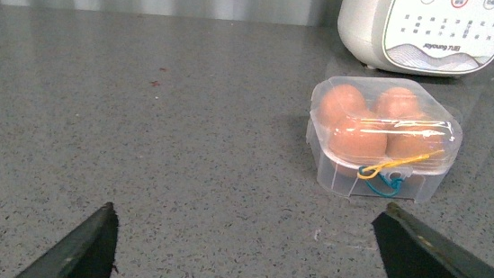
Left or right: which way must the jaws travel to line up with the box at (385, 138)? Looks like right.
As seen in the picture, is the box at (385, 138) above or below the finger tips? In the picture, the box at (385, 138) is above the finger tips.
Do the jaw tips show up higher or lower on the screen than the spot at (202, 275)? The jaw tips are higher in the shot.
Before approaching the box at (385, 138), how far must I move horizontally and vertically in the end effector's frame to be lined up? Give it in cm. It's 11.7 cm to the right and 6.0 cm down.
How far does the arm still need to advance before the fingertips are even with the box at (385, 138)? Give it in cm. Still 15.0 cm.
